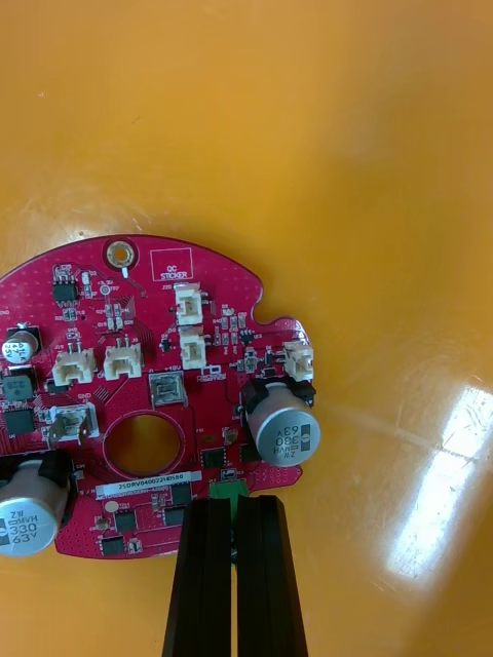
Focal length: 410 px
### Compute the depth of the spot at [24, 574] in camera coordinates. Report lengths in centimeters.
11.7 centimeters

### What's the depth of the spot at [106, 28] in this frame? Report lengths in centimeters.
9.6 centimeters

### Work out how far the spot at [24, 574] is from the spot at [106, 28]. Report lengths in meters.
0.150 meters

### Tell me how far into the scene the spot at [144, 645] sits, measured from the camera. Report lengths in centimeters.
12.2 centimeters

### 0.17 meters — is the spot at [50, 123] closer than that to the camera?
yes

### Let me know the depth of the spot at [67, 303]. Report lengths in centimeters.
9.2 centimeters

